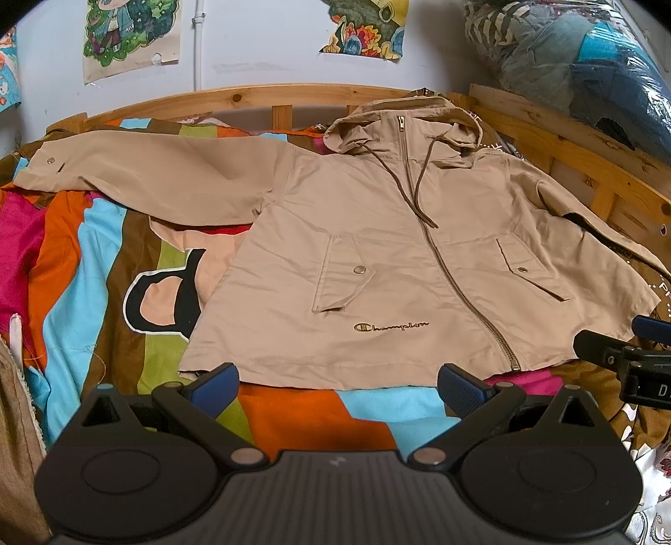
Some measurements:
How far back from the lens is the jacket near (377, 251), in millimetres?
416
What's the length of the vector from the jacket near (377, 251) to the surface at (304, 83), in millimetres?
488
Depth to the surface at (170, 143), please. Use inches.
16.8
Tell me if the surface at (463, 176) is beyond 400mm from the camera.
Yep
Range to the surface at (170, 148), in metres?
0.427
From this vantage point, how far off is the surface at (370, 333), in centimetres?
29.9
